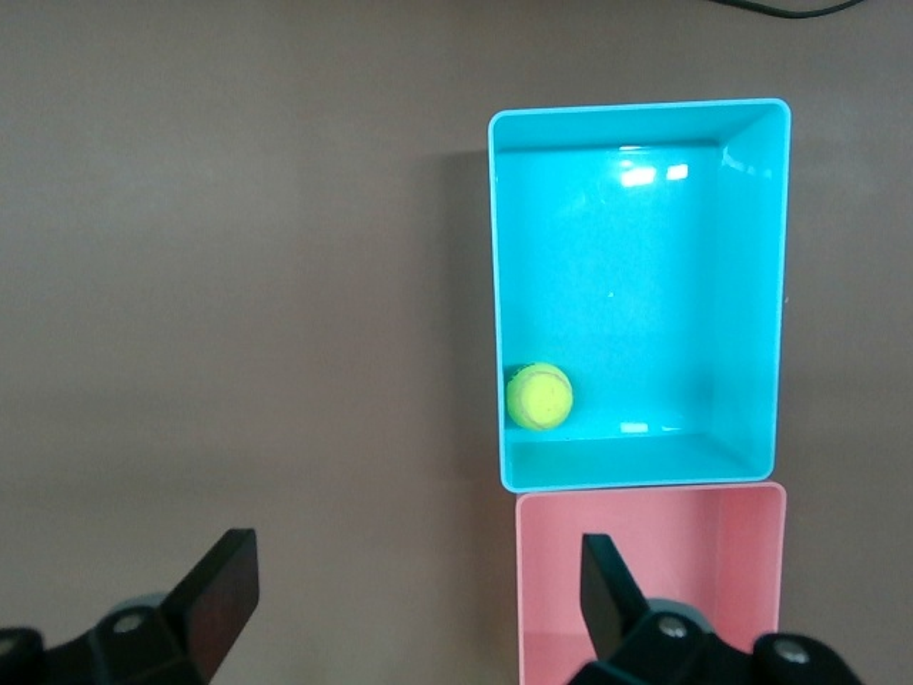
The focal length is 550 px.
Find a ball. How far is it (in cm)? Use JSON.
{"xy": [539, 397], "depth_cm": 52.2}
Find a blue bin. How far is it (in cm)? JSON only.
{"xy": [642, 257], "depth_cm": 55.8}
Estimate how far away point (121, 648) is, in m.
0.098
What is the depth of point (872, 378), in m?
0.575
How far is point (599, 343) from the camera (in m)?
0.573
